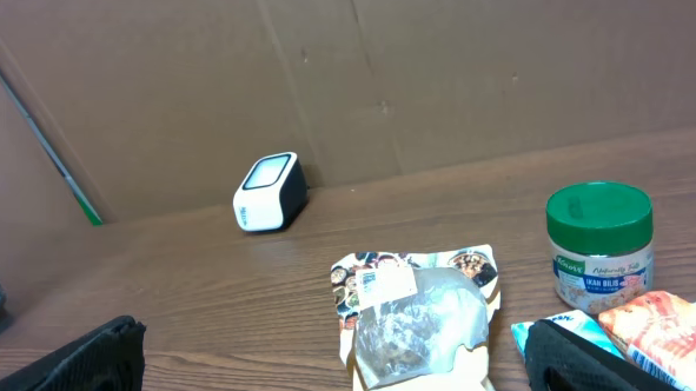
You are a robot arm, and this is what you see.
### Is point 24,309 at less than 90cm from the camera? (yes/no)
yes

### how far away is point 24,309 from point 13,317
A rough figure will do.
approx. 2cm

### Okay, point 13,317 versus point 687,290: which one's closer to the camera?
point 687,290

